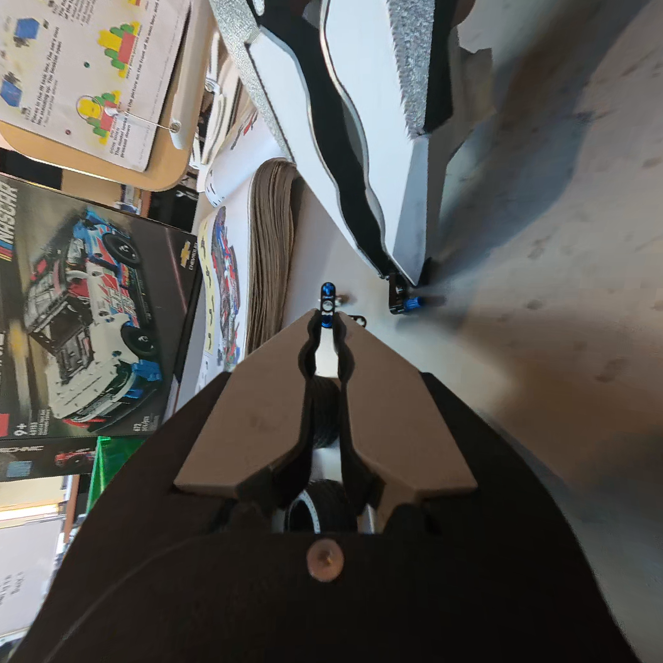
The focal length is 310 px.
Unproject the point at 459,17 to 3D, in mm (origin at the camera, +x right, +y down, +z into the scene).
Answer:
(35, -87, 90)

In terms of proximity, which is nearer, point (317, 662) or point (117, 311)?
point (317, 662)

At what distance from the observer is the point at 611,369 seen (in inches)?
3.43

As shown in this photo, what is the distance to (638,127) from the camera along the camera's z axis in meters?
0.092

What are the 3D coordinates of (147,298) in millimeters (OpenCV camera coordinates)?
(-303, -54, 512)

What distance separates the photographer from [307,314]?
12.5 centimetres

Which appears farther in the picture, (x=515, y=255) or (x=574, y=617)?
(x=515, y=255)

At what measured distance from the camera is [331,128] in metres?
0.123

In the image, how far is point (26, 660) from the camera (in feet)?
0.134

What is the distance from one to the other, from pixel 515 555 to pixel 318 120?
13.8cm

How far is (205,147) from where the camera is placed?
570 millimetres

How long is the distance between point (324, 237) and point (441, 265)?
0.104 meters

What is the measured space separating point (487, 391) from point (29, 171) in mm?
1768

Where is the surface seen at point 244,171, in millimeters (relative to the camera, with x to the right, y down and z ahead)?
(-84, -152, 303)

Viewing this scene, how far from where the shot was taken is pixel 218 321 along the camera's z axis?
33.6 centimetres

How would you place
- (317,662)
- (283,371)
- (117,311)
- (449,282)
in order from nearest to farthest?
(317,662), (283,371), (449,282), (117,311)

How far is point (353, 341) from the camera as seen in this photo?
0.109 m

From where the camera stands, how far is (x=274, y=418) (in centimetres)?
7.9

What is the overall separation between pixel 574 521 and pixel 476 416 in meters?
0.045

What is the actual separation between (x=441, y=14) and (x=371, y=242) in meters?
0.080

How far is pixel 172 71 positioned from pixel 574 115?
0.497m

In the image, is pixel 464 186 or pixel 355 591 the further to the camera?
pixel 464 186

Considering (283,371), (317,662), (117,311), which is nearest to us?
(317,662)
